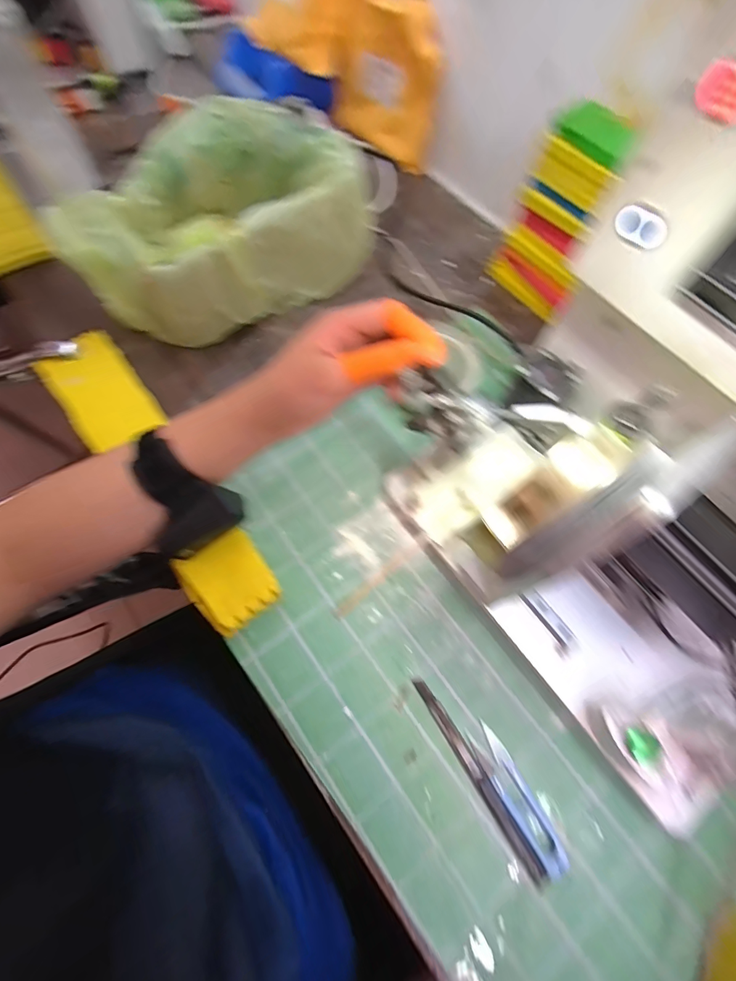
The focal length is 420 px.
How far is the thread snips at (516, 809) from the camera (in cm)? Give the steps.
Endpoints: (469, 736), (557, 880)
Real size ≈ 12.7 cm
Size in pixels = √((557 - 469)² + (880 - 736)²) = 169 px
Distance from the camera = focal length · real size / size in pixels = 420 · 12.7 / 169 = 31.6 cm
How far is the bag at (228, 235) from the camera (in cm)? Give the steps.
Endpoints: (107, 312), (344, 135)
Real size ≈ 33.7 cm
Size in pixels = √((344 - 107)² + (312 - 135)²) = 296 px
Distance from the camera = focal length · real size / size in pixels = 420 · 33.7 / 296 = 47.8 cm
